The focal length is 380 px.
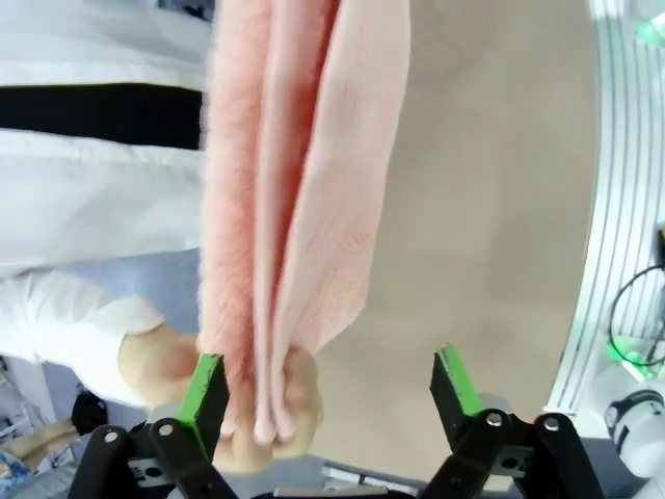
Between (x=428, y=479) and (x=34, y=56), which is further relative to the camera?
(x=428, y=479)

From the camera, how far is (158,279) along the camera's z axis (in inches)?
73.39

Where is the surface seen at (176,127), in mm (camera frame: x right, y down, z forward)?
(-227, -188, 500)

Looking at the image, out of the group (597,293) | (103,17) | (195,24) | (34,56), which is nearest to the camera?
(34,56)

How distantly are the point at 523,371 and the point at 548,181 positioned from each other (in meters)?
0.300

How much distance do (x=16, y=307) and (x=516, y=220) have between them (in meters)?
0.698

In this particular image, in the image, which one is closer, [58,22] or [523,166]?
[58,22]

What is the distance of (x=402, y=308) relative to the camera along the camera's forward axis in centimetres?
58.0

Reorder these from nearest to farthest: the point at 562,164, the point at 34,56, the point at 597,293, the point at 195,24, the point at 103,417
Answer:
1. the point at 34,56
2. the point at 562,164
3. the point at 195,24
4. the point at 597,293
5. the point at 103,417

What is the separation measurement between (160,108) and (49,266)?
26.7 cm

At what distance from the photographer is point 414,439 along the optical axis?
2.015ft

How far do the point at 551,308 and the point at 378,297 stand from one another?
10.80 inches

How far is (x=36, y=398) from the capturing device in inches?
104.68

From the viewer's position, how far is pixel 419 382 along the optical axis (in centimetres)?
59.3

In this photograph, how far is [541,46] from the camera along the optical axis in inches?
17.22

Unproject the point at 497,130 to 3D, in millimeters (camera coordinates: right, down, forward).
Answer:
(239, -180, 487)

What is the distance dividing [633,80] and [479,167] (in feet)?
1.379

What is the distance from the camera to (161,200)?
0.522 m

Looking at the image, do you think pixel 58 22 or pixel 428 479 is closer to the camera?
pixel 58 22

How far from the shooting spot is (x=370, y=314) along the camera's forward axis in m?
0.599

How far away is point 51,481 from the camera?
212.9cm

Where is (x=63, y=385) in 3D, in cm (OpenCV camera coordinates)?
(-222.8, 107.9, 245.4)

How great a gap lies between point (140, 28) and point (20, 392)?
4183 millimetres
